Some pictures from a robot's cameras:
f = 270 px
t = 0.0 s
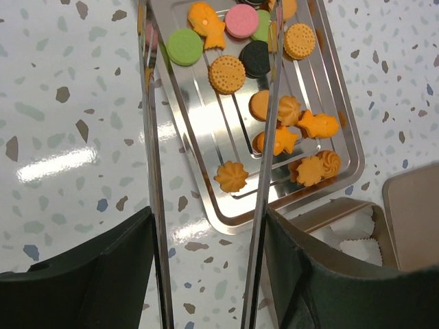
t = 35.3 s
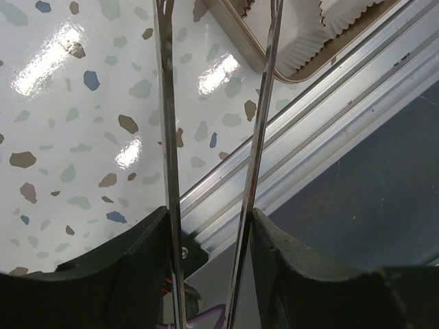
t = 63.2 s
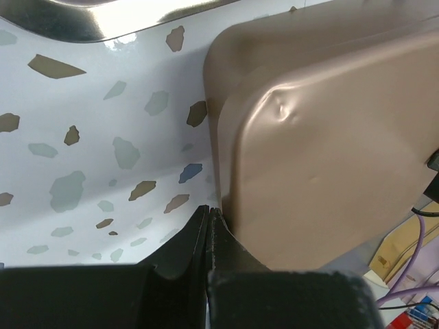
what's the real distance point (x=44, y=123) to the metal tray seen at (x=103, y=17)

5.2 cm

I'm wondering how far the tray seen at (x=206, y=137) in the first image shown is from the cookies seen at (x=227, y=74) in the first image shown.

8.5 cm

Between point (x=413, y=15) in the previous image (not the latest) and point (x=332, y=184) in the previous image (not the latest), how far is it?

18.3 cm

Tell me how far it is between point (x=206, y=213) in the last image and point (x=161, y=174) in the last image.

4.8 cm

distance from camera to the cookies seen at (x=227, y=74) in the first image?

34.4 cm

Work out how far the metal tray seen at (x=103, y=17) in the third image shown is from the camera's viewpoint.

9.3 cm

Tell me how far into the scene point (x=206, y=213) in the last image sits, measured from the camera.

13.0 cm

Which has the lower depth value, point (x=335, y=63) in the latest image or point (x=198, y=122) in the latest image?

point (x=335, y=63) in the latest image

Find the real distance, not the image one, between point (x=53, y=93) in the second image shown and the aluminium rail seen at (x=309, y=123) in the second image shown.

23.6 cm

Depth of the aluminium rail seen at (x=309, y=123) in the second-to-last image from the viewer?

27.5 cm

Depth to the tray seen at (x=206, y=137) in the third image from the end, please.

35.0 cm

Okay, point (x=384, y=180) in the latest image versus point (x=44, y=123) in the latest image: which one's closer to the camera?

point (x=44, y=123) in the latest image

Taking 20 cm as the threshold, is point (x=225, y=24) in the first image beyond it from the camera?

yes

